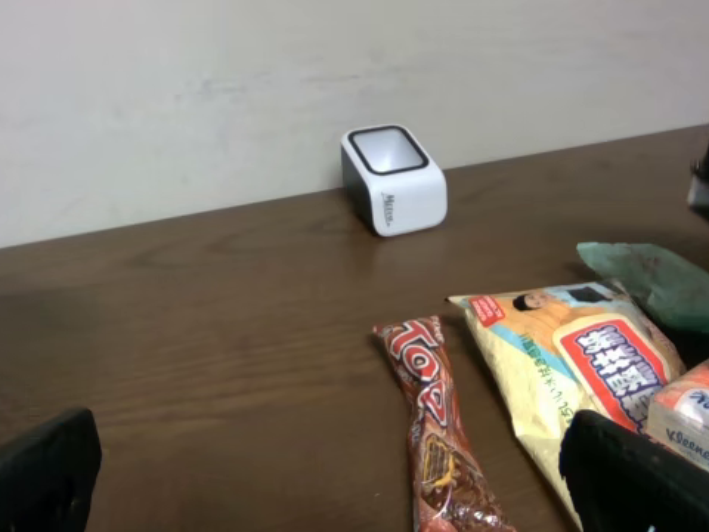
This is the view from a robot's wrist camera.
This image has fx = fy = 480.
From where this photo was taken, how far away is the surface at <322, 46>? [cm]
The depth is 56.4 cm.
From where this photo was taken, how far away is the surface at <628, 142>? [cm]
The depth is 76.6 cm.
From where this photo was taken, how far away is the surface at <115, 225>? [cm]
The depth is 57.9 cm.
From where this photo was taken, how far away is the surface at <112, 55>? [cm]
The depth is 49.5 cm.
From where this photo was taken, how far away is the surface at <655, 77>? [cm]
The depth is 74.5 cm.
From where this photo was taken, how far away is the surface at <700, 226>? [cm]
The depth is 52.1 cm.
